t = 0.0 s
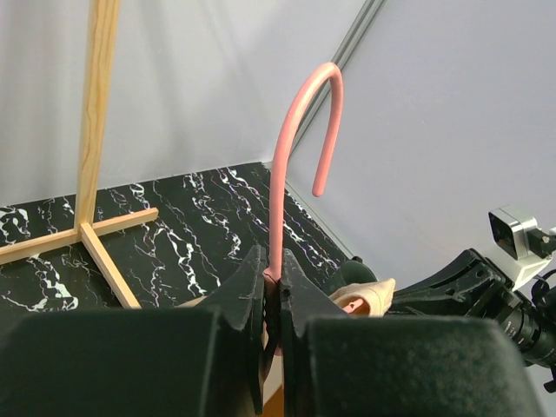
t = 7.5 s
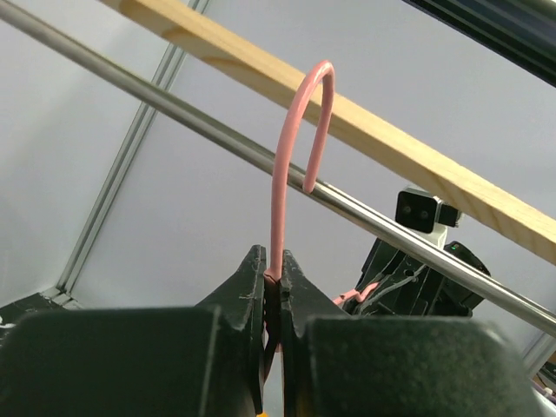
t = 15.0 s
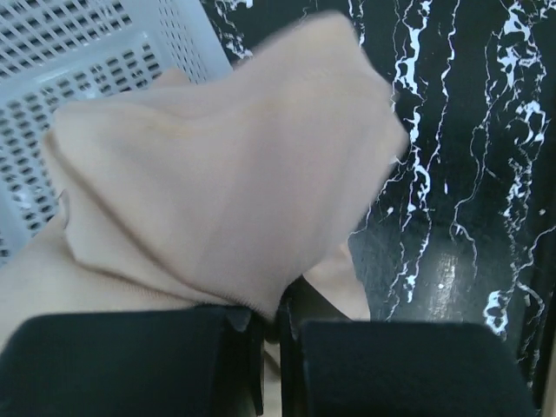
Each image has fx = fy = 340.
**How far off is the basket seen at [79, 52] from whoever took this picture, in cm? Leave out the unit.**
29.4

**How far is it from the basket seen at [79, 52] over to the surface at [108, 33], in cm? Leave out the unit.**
3.2

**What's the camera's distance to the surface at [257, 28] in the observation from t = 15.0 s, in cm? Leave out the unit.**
31.6

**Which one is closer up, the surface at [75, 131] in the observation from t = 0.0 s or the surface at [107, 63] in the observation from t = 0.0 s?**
surface at [107, 63] in the observation from t = 0.0 s

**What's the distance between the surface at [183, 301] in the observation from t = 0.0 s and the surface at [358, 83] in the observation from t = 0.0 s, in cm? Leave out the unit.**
63.8

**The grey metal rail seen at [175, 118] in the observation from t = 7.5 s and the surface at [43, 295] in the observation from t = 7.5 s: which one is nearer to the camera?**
grey metal rail seen at [175, 118] in the observation from t = 7.5 s

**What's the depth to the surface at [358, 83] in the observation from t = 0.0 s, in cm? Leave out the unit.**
82.4

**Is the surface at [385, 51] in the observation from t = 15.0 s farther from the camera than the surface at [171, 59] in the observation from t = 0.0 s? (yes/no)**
No.

